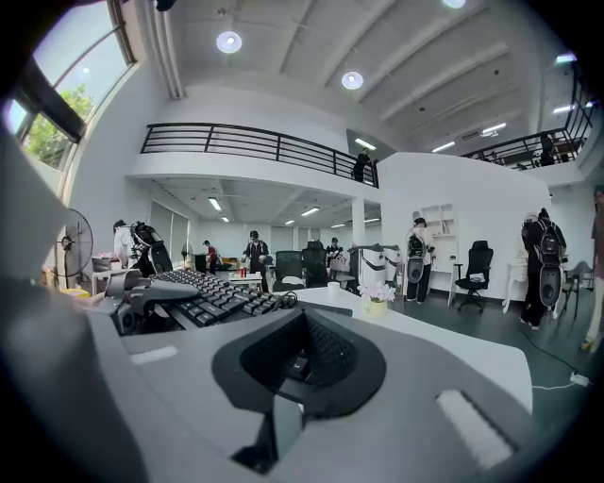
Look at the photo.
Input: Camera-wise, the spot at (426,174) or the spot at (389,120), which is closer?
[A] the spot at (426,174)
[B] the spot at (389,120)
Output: A
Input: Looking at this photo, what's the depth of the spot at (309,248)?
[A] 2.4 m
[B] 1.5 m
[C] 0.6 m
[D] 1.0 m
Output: A
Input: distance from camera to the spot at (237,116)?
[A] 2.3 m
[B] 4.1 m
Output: A
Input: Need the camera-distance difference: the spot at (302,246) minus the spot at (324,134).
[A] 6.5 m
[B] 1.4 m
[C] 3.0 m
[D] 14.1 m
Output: C
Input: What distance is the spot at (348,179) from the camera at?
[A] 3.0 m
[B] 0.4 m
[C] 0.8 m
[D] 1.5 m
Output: A
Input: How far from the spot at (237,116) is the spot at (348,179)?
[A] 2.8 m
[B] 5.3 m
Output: A
